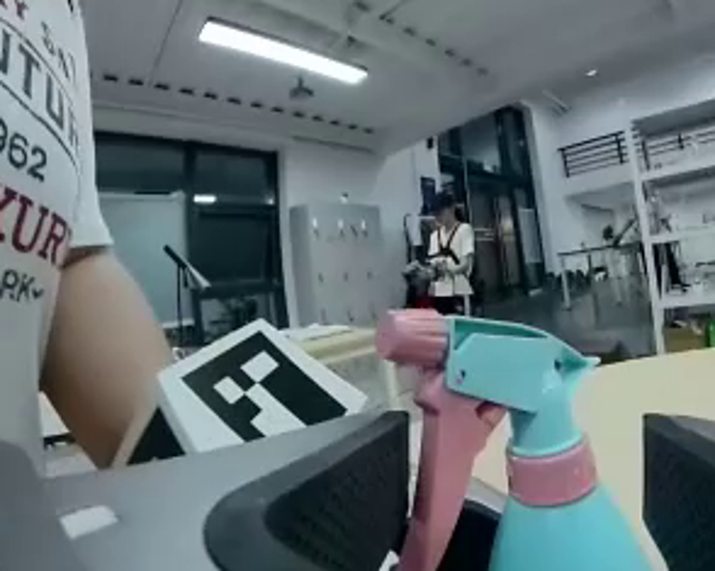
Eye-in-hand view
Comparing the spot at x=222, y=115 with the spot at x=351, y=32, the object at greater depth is the spot at x=222, y=115.
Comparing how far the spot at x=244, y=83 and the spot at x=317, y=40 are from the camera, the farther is the spot at x=244, y=83.
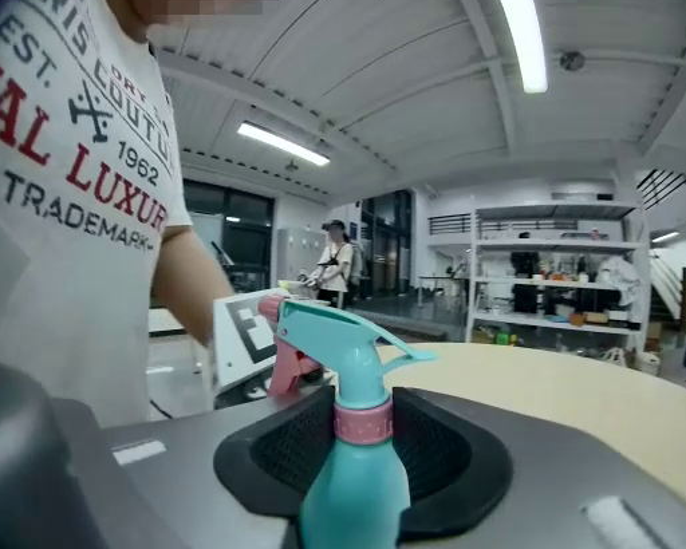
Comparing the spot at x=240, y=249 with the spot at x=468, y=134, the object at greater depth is the spot at x=240, y=249.
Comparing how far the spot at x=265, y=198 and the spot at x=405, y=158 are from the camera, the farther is the spot at x=265, y=198.
